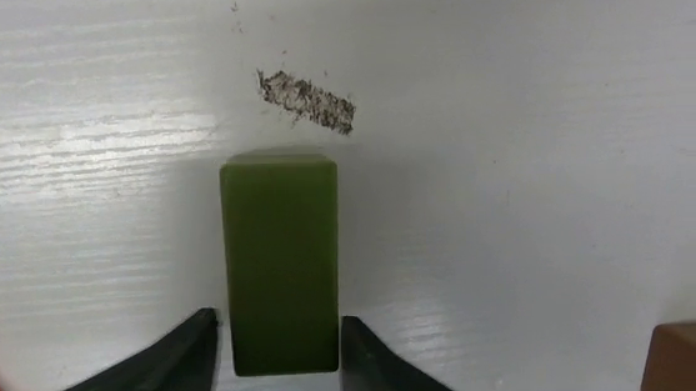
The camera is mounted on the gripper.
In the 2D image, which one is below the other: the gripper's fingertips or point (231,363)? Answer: point (231,363)
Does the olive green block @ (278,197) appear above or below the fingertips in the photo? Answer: above
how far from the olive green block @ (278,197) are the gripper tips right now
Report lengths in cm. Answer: 4.2 centimeters
